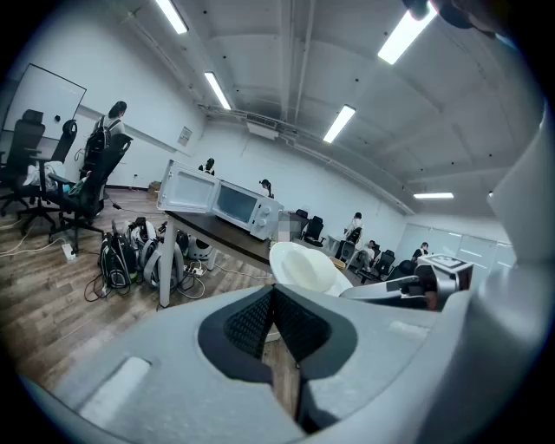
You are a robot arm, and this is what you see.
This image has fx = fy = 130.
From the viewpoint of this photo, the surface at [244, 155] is 393.4 cm away.
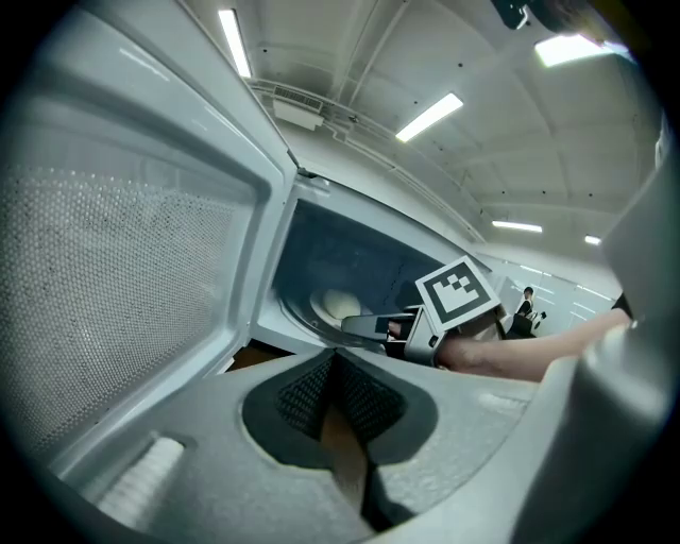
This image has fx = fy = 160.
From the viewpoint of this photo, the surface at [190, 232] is 7.5 cm away.
